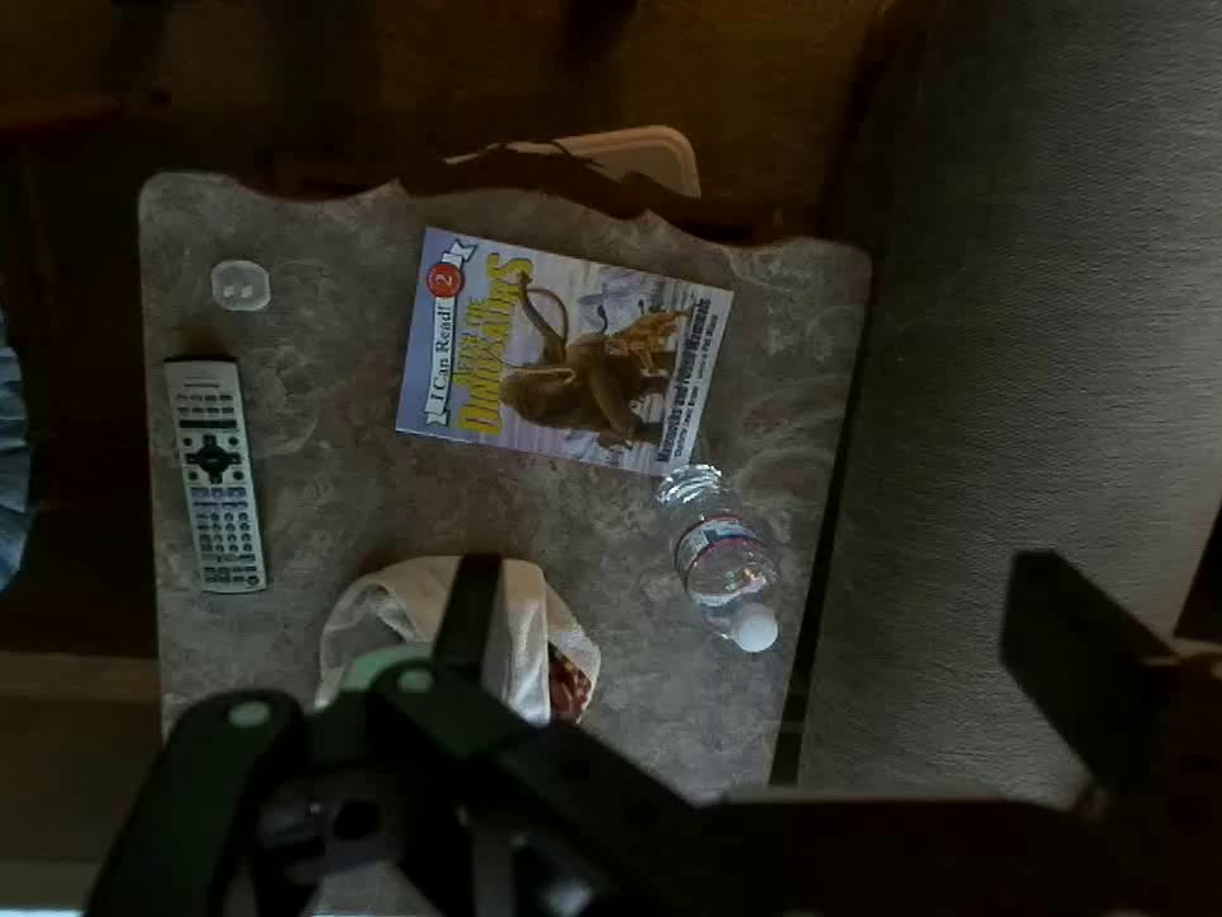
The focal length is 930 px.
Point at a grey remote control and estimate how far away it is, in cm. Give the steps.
Position in the image: (217, 484)
Edge pixels: (183, 479), (251, 470)
Apparent size = √((251 - 183)² + (479 - 470)²) = 69 px
Real size ≈ 5.1 cm
Depth = focal length · real size / apparent size = 930 · 5.1 / 69 = 68.7 cm
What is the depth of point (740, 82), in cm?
128.5
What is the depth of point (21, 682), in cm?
131.4
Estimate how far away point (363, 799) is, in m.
0.113
